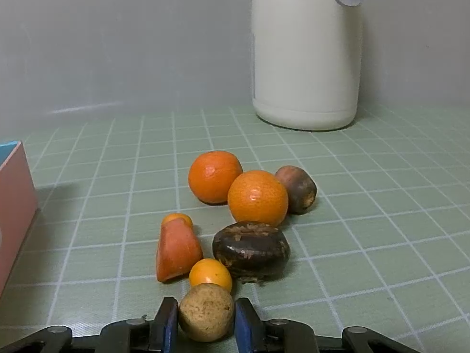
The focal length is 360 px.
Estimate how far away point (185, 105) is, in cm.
46.4
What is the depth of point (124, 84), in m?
0.45
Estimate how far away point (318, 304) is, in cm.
17.2
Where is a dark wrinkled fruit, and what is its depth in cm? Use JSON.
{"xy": [253, 252], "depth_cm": 17.2}
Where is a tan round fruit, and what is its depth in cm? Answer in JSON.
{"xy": [205, 309], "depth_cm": 13.7}
